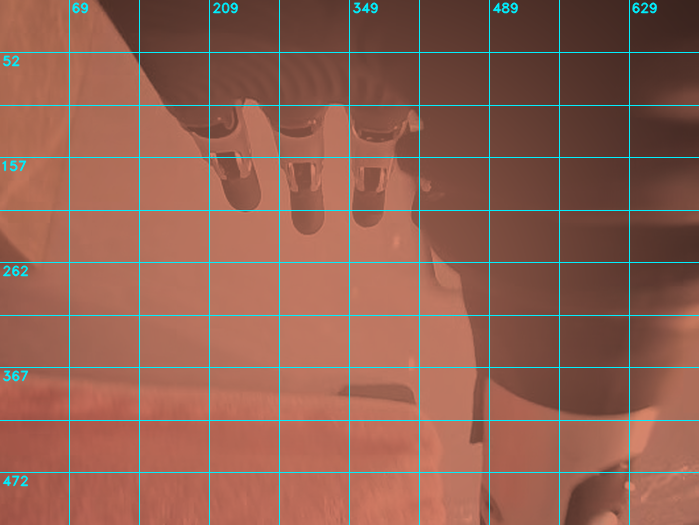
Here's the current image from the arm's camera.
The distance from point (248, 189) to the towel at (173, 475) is thirteen centimetres.
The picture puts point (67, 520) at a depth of sixteen centimetres.
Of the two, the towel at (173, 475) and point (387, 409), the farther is point (387, 409).
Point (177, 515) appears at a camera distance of eighteen centimetres.
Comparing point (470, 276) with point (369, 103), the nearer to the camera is point (470, 276).
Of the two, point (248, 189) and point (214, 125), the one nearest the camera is point (214, 125).
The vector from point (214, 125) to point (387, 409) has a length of seventeen centimetres.
